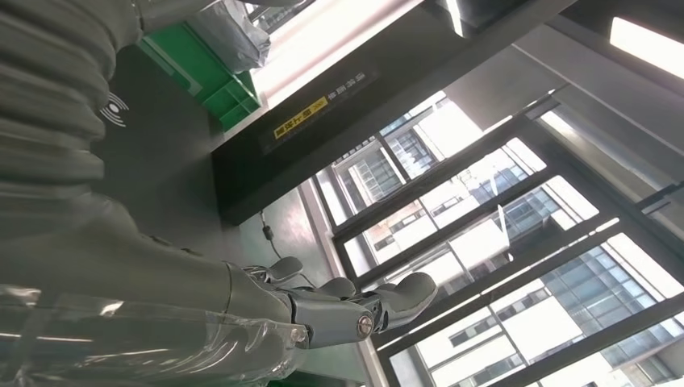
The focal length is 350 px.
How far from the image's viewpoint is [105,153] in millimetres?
360

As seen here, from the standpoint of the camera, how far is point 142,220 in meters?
0.352
